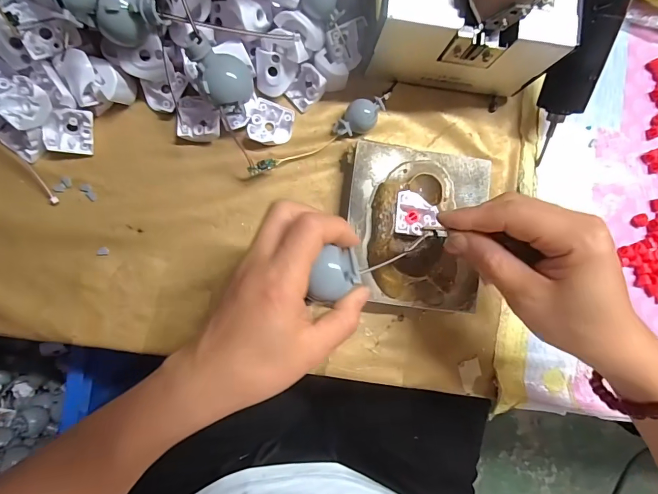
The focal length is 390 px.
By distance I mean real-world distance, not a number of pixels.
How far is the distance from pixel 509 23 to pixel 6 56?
0.331 metres

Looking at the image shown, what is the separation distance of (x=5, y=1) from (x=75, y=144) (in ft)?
0.299

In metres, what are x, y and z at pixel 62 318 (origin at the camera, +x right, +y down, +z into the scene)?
(-0.195, 0.052, 0.279)

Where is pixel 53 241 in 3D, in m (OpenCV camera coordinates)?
(-0.206, -0.004, 0.286)

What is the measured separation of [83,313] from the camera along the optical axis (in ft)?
0.920

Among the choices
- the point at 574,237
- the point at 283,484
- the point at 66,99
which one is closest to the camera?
the point at 574,237

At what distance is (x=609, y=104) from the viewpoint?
0.339 metres

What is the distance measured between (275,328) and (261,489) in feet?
0.655

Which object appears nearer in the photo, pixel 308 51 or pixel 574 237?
pixel 574 237

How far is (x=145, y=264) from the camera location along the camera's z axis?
0.287m

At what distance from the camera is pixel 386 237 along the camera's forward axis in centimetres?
27.6

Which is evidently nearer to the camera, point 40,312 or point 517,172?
point 40,312

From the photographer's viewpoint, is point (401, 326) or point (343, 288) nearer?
point (343, 288)

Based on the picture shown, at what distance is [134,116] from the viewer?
0.296 m

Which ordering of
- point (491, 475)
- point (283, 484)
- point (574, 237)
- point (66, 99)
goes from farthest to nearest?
1. point (491, 475)
2. point (283, 484)
3. point (66, 99)
4. point (574, 237)

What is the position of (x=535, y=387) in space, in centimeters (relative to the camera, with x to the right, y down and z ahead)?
(16.4, 11.1, 31.2)

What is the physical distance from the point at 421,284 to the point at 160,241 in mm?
196

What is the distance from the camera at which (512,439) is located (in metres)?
1.053

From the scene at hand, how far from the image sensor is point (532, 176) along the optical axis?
1.066 feet

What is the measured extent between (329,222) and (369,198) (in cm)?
8.8

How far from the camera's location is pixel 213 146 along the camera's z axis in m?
0.300

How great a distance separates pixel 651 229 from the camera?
12.97 inches

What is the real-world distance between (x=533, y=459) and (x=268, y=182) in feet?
3.822
